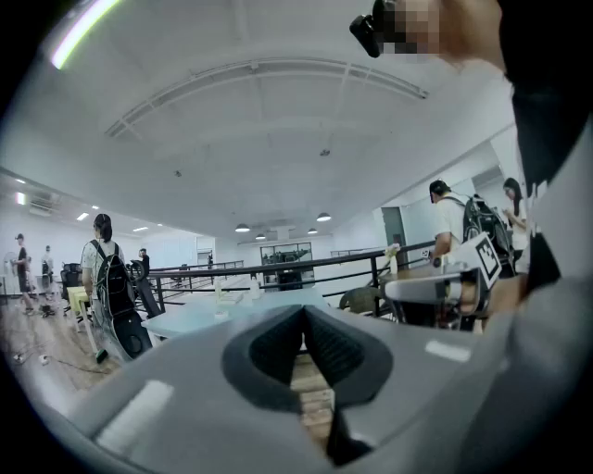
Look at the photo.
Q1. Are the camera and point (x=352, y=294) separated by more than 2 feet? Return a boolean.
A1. true

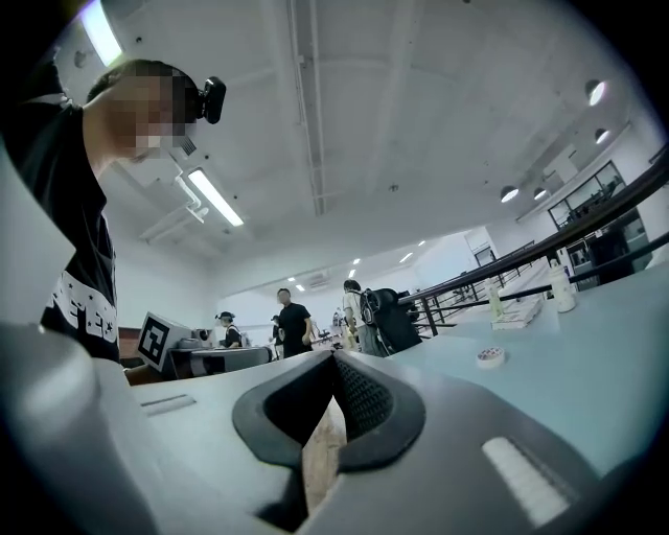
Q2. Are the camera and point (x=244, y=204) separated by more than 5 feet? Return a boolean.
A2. true

